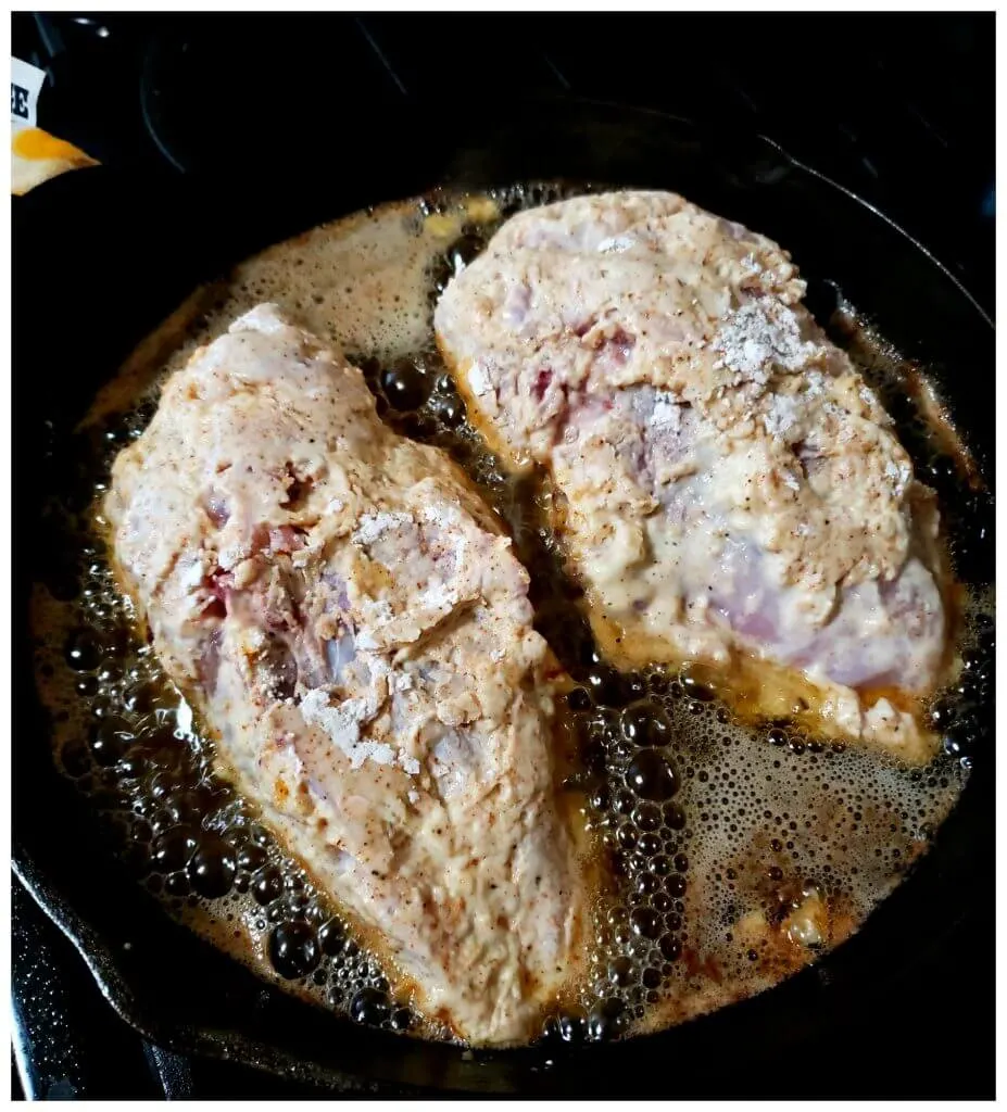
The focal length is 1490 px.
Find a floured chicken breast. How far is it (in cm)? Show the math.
Position in the image: (362, 666)
Edge pixels: (200, 350), (535, 1027)
Size in pixels = sqrt((535 - 200)^2 + (1027 - 350)^2) = 755 px
True size ≈ 18.6 cm
Distance = focal length * true size / size in pixels = 1490 * 18.6 / 755 = 36.7 cm
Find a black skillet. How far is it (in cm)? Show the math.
Position in the image: (219, 220)
Edge pixels: (246, 167), (740, 1087)
Size in pixels = sqrt((740 - 246)^2 + (1087 - 167)^2) = 1044 px
True size ≈ 28.8 cm
Distance = focal length * true size / size in pixels = 1490 * 28.8 / 1044 = 41.1 cm
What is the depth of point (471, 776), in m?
0.360
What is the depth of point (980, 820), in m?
0.389
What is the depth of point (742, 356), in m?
0.390
